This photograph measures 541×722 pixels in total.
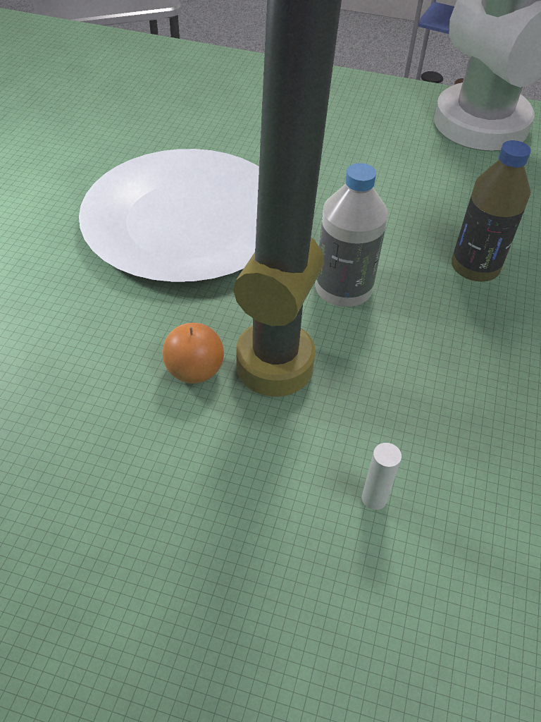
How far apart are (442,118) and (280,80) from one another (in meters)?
0.63

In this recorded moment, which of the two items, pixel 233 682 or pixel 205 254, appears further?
pixel 205 254

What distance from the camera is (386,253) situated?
2.821 feet

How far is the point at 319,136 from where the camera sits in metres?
0.50

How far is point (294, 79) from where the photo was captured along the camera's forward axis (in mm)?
460

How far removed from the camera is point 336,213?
2.349 feet

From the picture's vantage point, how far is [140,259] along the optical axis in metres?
0.82

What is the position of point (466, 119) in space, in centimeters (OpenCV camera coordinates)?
(28.5, -35.0, 99.8)

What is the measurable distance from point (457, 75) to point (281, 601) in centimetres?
273.9

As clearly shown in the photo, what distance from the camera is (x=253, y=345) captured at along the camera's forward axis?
0.70 meters

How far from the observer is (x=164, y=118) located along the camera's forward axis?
3.412 feet

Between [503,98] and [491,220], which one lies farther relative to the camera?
[503,98]

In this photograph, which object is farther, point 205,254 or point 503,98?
point 503,98

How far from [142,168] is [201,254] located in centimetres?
18.1

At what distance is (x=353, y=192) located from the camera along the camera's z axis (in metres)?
0.70

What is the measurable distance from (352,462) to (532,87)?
262.2cm

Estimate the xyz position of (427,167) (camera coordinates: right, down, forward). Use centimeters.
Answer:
(22.4, -27.6, 97.9)
